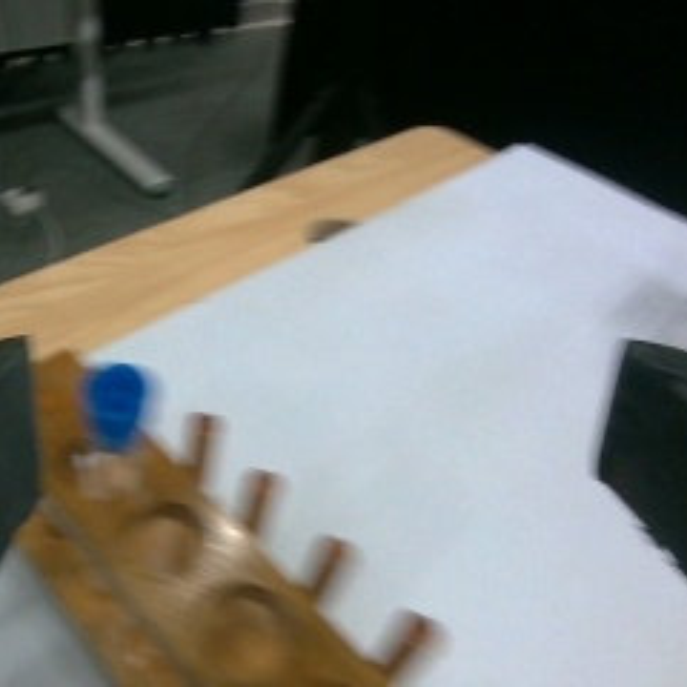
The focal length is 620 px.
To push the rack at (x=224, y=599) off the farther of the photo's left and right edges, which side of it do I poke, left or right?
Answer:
Left
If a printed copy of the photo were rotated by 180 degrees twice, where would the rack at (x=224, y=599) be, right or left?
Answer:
Left
